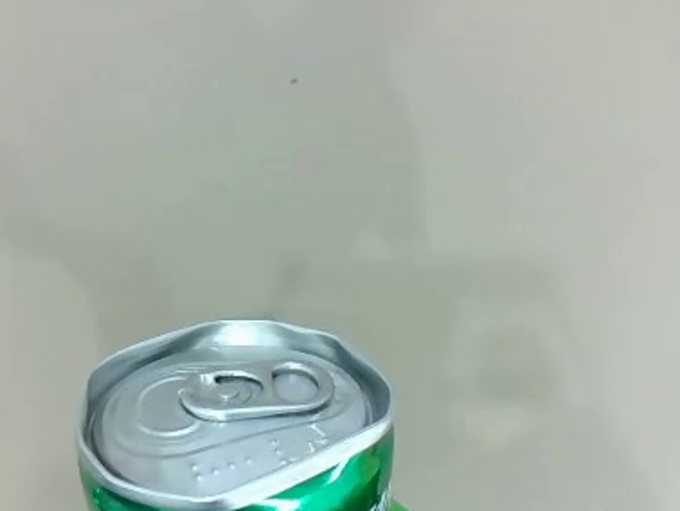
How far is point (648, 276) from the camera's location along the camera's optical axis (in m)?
0.200

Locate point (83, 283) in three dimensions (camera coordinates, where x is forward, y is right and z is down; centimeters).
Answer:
(18.2, -7.6, 0.8)

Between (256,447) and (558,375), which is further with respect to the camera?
(558,375)

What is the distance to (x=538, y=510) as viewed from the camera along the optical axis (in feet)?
0.673

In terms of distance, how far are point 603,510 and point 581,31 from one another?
0.163m

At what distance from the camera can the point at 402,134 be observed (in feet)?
0.614

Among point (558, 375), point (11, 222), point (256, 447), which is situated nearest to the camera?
point (256, 447)

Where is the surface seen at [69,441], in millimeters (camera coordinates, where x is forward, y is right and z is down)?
(186, -85, 59)

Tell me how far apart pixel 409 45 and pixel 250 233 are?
73 millimetres

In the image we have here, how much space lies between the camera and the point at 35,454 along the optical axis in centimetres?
18.6

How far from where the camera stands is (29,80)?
0.174m

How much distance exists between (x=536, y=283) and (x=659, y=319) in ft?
0.163

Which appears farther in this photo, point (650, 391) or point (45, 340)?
point (650, 391)

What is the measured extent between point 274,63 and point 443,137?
0.054 metres

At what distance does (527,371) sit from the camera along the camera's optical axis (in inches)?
7.83

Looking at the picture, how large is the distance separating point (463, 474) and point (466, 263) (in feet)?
0.225

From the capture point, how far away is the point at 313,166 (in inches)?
7.31

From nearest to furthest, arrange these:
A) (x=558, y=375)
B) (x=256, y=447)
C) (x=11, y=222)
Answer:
(x=256, y=447), (x=11, y=222), (x=558, y=375)

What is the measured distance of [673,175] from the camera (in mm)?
198

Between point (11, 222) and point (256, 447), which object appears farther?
point (11, 222)

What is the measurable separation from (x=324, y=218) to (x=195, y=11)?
72 mm

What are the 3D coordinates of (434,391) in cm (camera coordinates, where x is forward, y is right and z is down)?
(19.6, 3.0, 4.2)

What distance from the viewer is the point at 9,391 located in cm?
18.3
